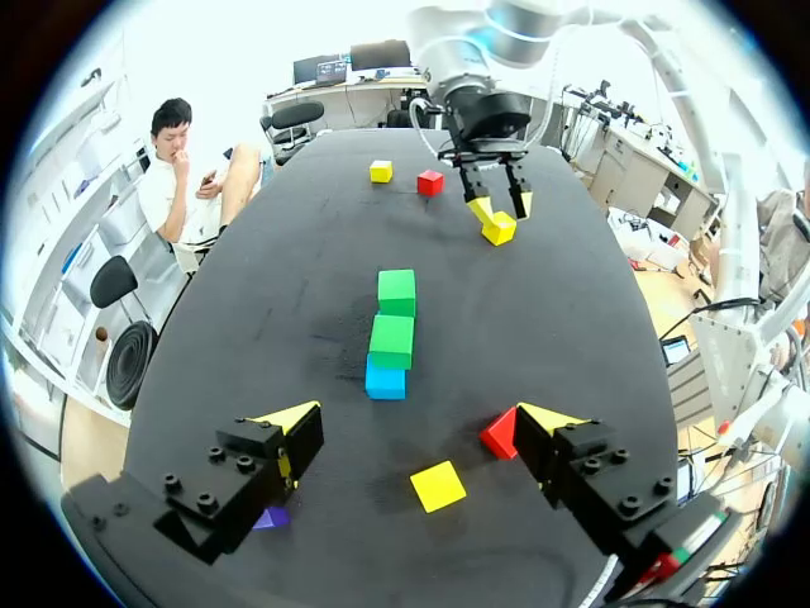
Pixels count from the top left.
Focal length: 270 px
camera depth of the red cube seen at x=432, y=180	37 centimeters.
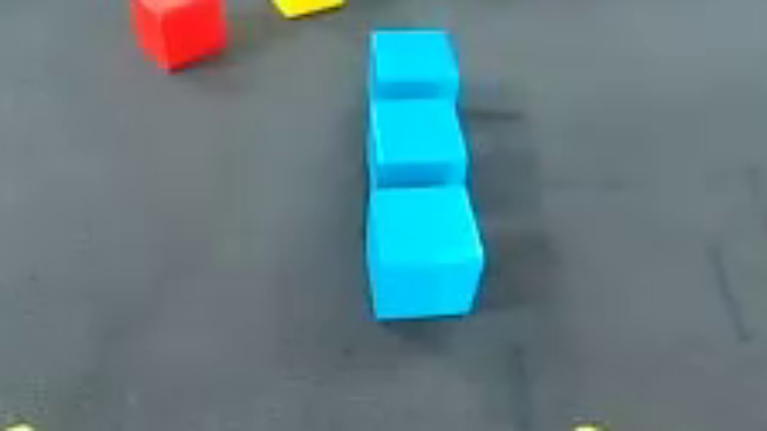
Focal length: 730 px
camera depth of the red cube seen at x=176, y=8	29 centimeters.
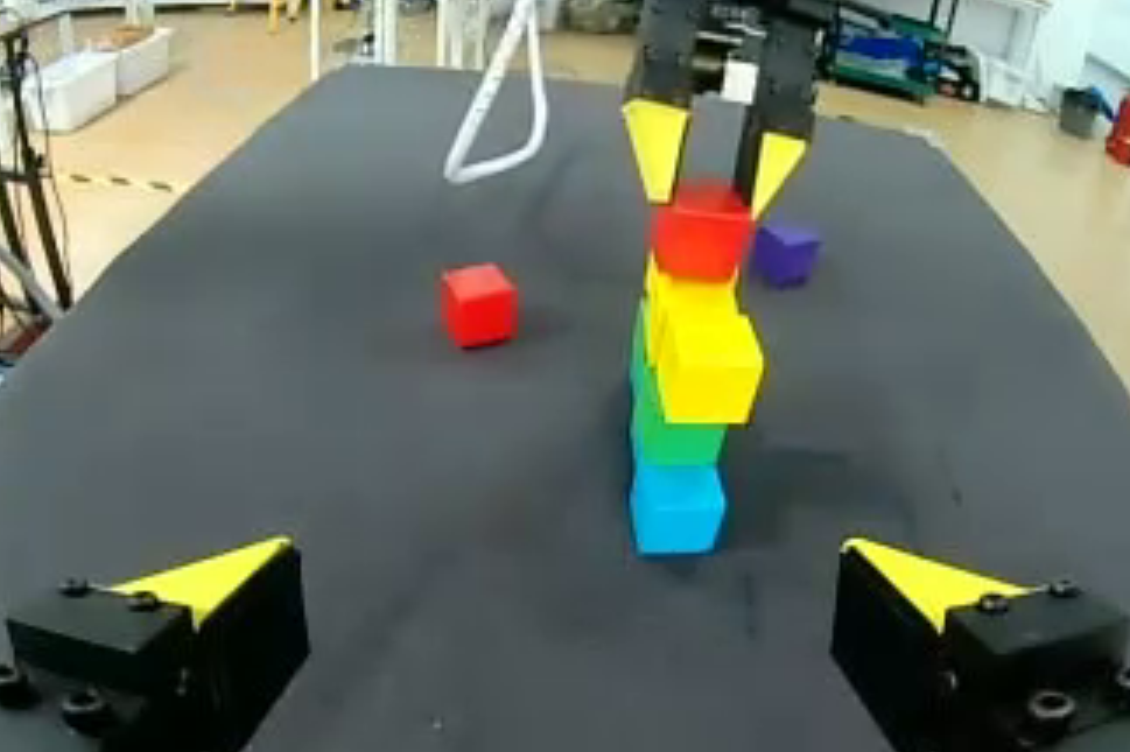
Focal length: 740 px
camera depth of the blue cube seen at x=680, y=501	27 centimeters.
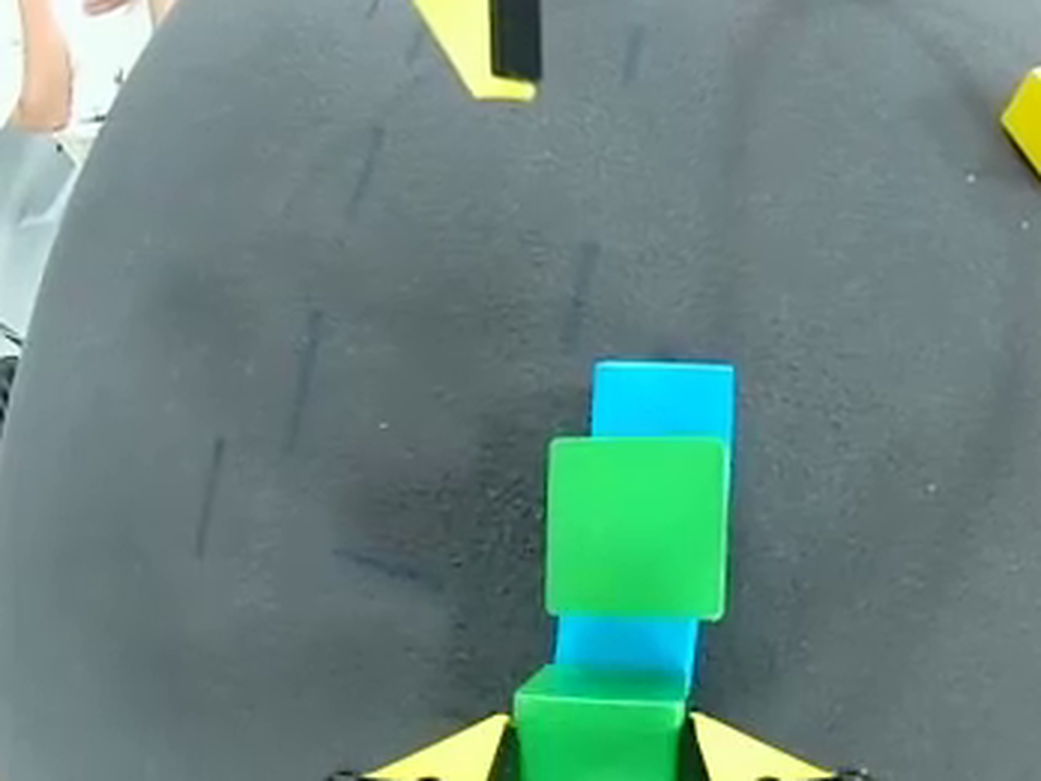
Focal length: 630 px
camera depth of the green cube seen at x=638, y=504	11 centimeters.
